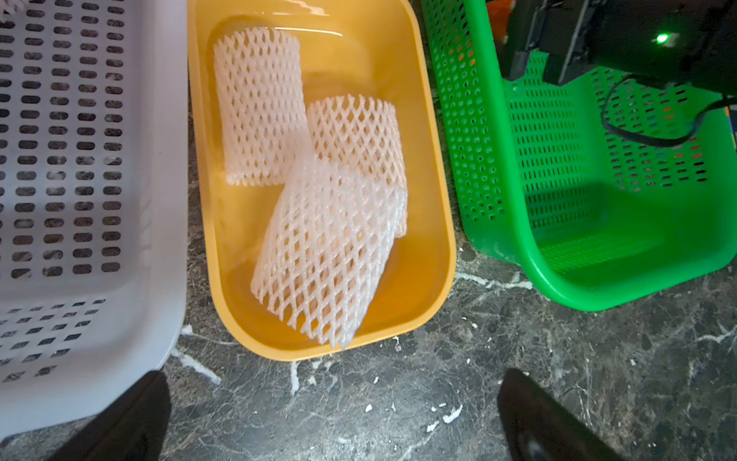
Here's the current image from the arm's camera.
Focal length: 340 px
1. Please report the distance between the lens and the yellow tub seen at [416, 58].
24.6 cm
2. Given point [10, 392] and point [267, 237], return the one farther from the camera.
point [267, 237]
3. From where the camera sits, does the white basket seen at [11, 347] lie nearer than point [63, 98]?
yes
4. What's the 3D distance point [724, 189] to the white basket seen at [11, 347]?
52.6 cm
